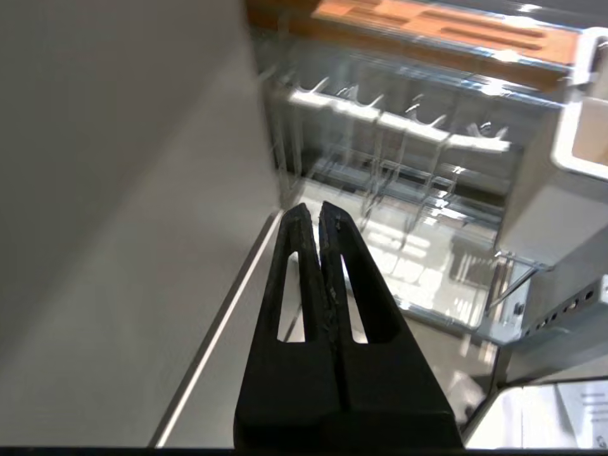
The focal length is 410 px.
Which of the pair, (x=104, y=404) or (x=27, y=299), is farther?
(x=104, y=404)

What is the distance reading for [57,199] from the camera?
198 millimetres

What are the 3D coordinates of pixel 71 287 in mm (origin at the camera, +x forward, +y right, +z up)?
(227, -135, -35)

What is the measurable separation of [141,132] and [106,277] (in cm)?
9.5

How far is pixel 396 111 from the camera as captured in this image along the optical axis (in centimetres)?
47.5

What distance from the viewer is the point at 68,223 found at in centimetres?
21.0

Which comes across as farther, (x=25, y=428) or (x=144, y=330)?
(x=144, y=330)

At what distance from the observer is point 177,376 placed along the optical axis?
1.284 feet

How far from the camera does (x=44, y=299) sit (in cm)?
21.0

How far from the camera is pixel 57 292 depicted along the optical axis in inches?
8.58

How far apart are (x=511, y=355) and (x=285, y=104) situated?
523mm

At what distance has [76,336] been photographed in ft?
0.797

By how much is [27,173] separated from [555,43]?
43.4cm

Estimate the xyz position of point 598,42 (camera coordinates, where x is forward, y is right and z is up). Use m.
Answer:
(0.379, 0.261, 0.166)

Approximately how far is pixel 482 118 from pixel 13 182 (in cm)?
42.6

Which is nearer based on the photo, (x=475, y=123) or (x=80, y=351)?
(x=80, y=351)

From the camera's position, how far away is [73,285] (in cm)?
22.8

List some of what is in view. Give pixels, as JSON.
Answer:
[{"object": "rack", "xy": [411, 145]}]
